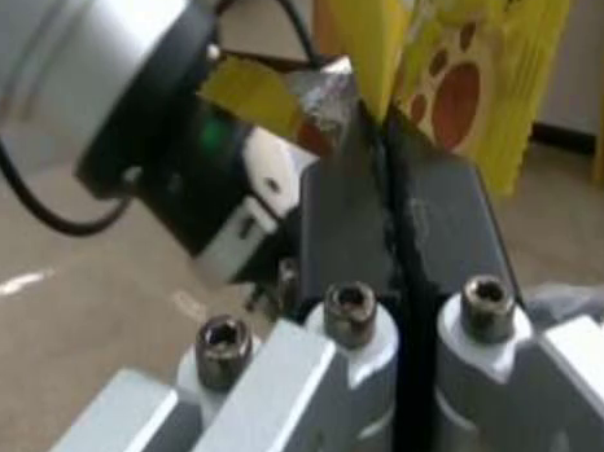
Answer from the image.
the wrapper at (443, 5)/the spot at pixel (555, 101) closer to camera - the wrapper at (443, 5)
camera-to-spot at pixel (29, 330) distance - 1.163 m
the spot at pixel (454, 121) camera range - 0.149 m
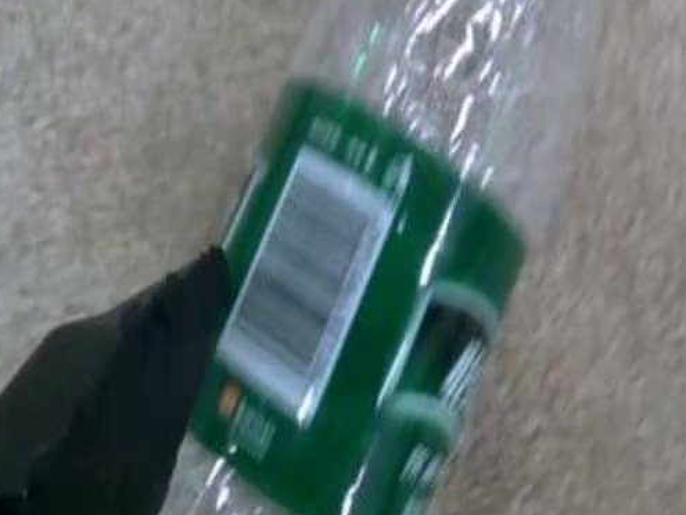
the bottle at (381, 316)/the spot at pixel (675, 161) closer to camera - the bottle at (381, 316)
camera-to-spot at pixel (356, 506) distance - 0.131 m
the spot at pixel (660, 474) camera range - 0.170 m
